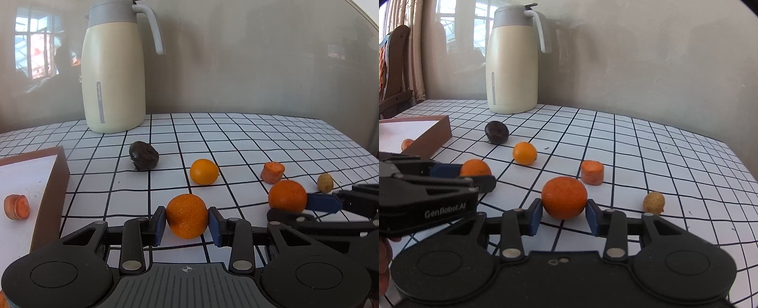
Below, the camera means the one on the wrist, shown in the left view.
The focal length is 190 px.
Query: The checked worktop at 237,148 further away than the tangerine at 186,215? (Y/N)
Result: Y
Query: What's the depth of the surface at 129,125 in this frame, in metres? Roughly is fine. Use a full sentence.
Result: From where the picture was taken, the surface at 129,125 is about 0.36m away.
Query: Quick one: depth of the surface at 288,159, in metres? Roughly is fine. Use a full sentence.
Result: The depth of the surface at 288,159 is 0.29m.
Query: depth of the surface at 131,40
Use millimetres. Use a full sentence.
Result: From where the picture was taken, the surface at 131,40 is about 292mm away.
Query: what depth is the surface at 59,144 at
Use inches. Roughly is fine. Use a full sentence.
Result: The surface at 59,144 lies at roughly 12in from the camera.
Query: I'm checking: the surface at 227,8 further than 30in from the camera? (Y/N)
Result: N
